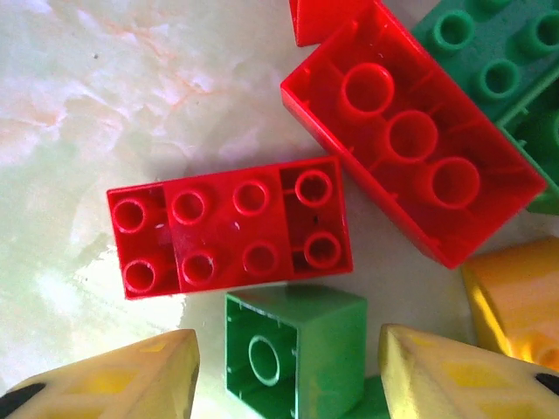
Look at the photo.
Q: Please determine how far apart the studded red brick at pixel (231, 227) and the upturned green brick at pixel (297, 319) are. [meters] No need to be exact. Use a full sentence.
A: The distance from the studded red brick at pixel (231, 227) to the upturned green brick at pixel (297, 319) is 0.03 m.
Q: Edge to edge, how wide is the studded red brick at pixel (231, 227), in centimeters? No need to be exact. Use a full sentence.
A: The estimated width of the studded red brick at pixel (231, 227) is 3 cm.
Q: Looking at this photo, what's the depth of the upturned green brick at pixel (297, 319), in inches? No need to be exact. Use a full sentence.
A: The range from the camera to the upturned green brick at pixel (297, 319) is 3 in.
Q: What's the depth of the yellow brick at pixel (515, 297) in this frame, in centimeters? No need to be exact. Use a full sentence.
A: From where the picture was taken, the yellow brick at pixel (515, 297) is about 9 cm away.
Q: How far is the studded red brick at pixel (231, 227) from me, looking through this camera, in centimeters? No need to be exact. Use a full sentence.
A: The studded red brick at pixel (231, 227) is at a depth of 9 cm.
